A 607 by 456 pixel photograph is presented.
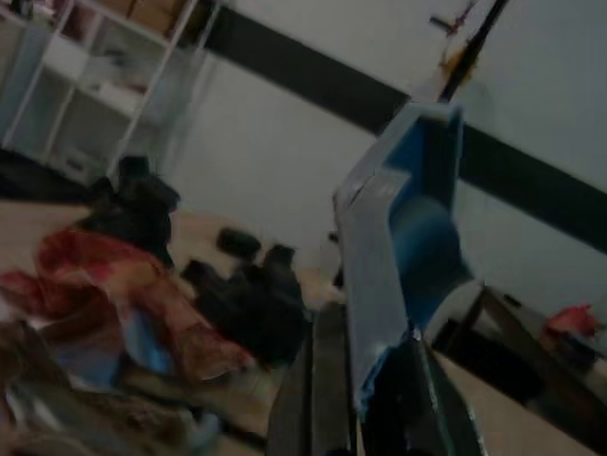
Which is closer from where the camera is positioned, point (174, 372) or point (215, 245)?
point (174, 372)

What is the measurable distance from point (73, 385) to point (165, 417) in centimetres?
5.2

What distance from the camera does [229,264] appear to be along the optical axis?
0.609 meters

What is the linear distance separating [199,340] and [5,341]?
4.18 inches

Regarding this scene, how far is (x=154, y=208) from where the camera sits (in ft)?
1.350

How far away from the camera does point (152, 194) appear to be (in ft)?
1.327

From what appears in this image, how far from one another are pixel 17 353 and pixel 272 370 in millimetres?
191

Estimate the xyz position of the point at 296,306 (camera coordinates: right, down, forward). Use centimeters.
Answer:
(-0.6, 6.4, 37.6)

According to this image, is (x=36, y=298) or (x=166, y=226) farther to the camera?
(x=166, y=226)

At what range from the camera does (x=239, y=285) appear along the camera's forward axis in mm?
394

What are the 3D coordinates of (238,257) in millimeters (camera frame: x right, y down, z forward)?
(-90, 41, 647)

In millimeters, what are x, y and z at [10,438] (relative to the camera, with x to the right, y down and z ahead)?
(-138, 99, 218)

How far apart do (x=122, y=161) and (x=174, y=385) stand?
23.1 cm

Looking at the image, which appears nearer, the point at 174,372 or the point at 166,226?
the point at 174,372

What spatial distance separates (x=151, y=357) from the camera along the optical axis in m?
0.284

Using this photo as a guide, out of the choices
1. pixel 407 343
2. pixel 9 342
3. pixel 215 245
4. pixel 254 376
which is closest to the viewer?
pixel 407 343

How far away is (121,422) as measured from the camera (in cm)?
24.8

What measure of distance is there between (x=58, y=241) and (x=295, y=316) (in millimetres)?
182

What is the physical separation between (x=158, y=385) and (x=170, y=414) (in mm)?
27

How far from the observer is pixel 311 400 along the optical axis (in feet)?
0.240

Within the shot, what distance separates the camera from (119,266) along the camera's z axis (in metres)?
0.279

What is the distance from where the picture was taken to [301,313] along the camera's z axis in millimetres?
381

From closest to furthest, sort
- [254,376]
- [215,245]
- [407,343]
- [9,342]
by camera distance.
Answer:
1. [407,343]
2. [9,342]
3. [254,376]
4. [215,245]
